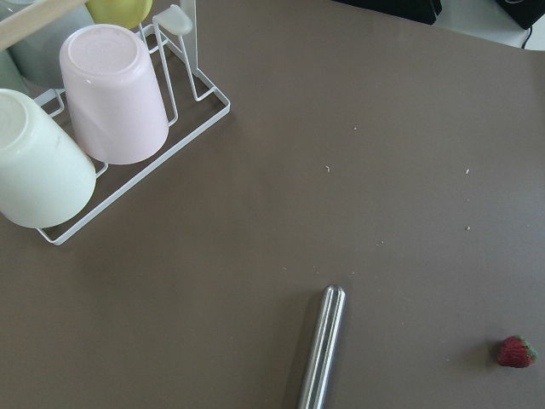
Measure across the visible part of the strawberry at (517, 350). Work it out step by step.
True size ≈ 3.1 cm
Endpoints: (515, 367), (520, 337)
Size in pixels = √((520 − 515)² + (367 − 337)²) = 30 px
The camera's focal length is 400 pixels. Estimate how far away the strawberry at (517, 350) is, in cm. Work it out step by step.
Distance = focal length × true size / size in pixels = 400 × 3.1 / 30 = 41.3 cm
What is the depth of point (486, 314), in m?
0.429
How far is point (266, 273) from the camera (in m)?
0.410
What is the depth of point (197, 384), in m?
0.366
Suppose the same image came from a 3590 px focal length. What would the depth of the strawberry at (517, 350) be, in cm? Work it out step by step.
Distance = focal length × true size / size in pixels = 3590 × 3.1 / 30 = 371.0 cm
